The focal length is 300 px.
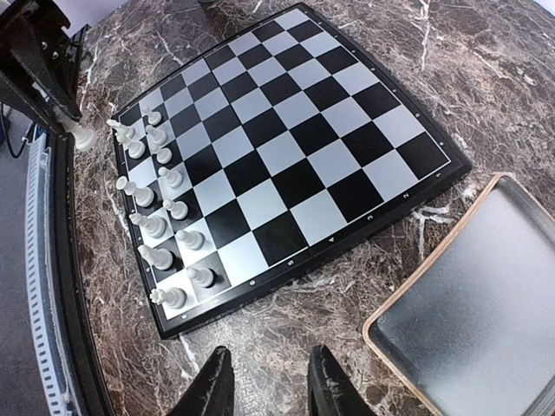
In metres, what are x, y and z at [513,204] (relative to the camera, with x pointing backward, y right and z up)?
(-0.183, 0.196, 0.004)

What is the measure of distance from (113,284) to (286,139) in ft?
0.722

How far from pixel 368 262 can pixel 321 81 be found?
0.164 metres

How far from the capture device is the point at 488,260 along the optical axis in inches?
7.03

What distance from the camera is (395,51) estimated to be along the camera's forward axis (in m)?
0.262

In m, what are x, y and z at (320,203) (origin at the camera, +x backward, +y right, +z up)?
(-0.216, 0.037, 0.004)

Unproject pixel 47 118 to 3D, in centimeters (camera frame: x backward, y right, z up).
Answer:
(-15.7, -15.1, 6.1)

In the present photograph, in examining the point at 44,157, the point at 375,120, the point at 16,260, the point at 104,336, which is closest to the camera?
the point at 375,120

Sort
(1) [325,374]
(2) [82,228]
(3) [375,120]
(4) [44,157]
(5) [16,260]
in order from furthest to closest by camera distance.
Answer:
1. (4) [44,157]
2. (5) [16,260]
3. (2) [82,228]
4. (3) [375,120]
5. (1) [325,374]

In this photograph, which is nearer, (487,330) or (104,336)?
(487,330)

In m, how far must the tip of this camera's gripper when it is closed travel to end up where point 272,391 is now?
0.133

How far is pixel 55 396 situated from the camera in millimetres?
241

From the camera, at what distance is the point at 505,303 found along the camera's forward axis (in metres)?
0.165

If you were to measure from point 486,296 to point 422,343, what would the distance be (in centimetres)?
5.9

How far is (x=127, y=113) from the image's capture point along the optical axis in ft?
1.056

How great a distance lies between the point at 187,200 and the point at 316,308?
0.140 metres

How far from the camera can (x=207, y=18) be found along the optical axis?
1.229 feet

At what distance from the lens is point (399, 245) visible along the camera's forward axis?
0.205m

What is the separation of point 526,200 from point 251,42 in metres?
0.316

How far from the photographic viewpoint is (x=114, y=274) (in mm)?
270

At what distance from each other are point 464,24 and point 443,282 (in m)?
0.295

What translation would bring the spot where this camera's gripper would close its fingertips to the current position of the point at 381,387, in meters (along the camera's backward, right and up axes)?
(-0.081, 0.080, -0.075)

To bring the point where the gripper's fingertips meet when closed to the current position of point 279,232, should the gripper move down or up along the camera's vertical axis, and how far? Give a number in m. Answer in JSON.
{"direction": "up", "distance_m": 0.034}

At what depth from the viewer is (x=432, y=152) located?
203 millimetres

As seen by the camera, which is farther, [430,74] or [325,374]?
[430,74]

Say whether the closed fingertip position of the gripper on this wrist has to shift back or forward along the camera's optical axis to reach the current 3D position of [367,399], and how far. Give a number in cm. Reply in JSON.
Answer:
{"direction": "forward", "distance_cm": 8.1}

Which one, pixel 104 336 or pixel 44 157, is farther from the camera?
pixel 44 157
